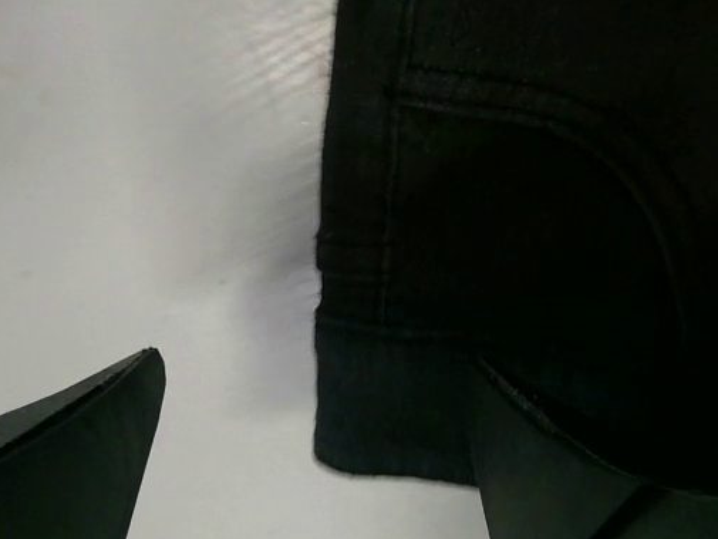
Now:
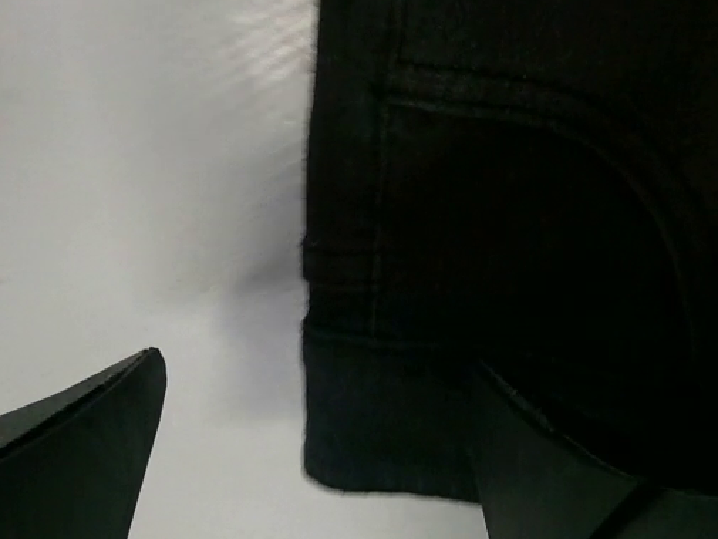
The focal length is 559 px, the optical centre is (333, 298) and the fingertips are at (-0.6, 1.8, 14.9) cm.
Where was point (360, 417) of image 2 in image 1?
[370, 403]
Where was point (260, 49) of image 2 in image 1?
[281, 55]
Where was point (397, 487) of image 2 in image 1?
[402, 470]
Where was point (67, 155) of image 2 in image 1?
[94, 153]
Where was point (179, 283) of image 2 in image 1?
[198, 276]
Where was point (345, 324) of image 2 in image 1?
[357, 312]
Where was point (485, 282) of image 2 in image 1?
[488, 273]
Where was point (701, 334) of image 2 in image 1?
[693, 325]
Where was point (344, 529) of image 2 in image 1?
[352, 515]
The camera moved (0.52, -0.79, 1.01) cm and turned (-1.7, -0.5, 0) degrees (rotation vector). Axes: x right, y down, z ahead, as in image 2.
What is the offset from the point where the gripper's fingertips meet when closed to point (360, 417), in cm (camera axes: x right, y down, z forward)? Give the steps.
Same point in image 1: (370, 403)
Lens distortion: small
Without the rotation = (370, 403) rotated by (1.7, 0.5, 0) degrees = (375, 386)
Disparity in y = 386 - 417 = -31 px
Pixels from centre = 386 - 298 = 88 px
Depth = (focal length · move down - pixels from centre · move ahead) / disparity = (559 · (-0.79) - 88 · 1.01) / (-31) = (-441.61 - 88.88) / (-31) = -530.49 / (-31) = 17.1 cm
Right of the camera = (x - centre x) · depth / focal length = (360 - 333) · 17.1 / 559 = 0.8 cm
Down from the camera = (y - centre y) · depth / focal length = (417 - 298) · 17.1 / 559 = 3.6 cm
Offset = (right, down, depth) - fingertips = (0.8, 3.6, 17.1) - (-0.6, 1.8, 14.9) = (1.4, 1.8, 2.2) cm
Is that point where the fingertips would close? no
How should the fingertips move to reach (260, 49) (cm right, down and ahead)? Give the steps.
Same point in image 1: (281, 55)
Lens distortion: small
Without the rotation = (281, 55) rotated by (1.7, 0.5, 0) degrees = (285, 35)
Disparity in x = 285 - 260 = 25 px
Pixels from centre = 285 - 333 = -48 px
Depth = (focal length · move right - pixels from centre · move ahead) / disparity = (559 · 0.52 - (-48) · 1.01) / 25 = (290.68 - (-48.48)) / 25 = 339.16 / 25 = 13.6 cm
Right of the camera = (x - centre x) · depth / focal length = (260 - 333) · 13.6 / 559 = -1.8 cm
Down from the camera = (y - centre y) · depth / focal length = (49 - 298) · 13.6 / 559 = -6.1 cm
Offset = (right, down, depth) - fingertips = (-1.8, -6.1, 13.6) - (-0.6, 1.8, 14.9) = (-1.2, -7.9, -1.3) cm
Is that point where the fingertips would close? no
